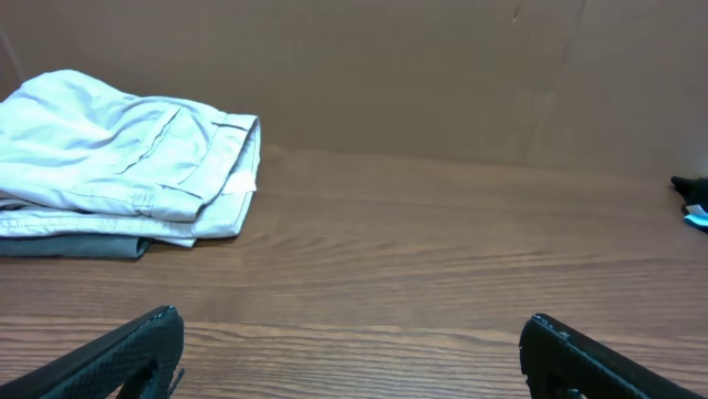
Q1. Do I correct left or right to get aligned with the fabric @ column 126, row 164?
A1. left

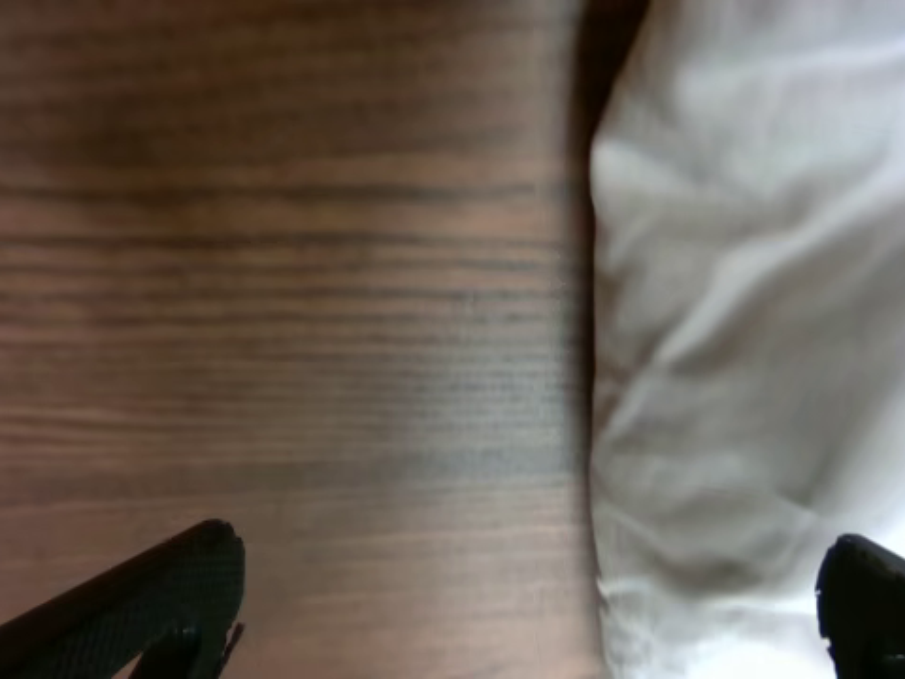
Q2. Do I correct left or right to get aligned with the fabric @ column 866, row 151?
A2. right

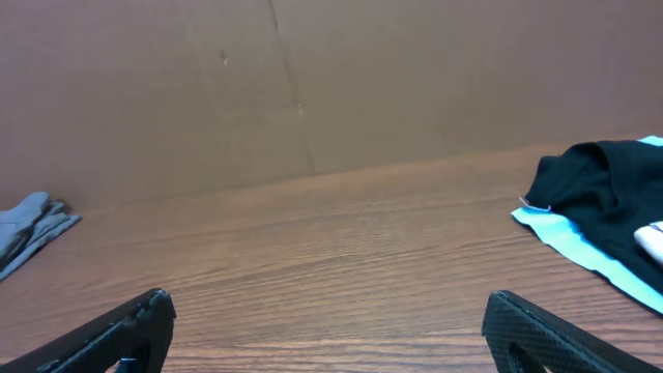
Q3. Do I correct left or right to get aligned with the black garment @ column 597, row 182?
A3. right

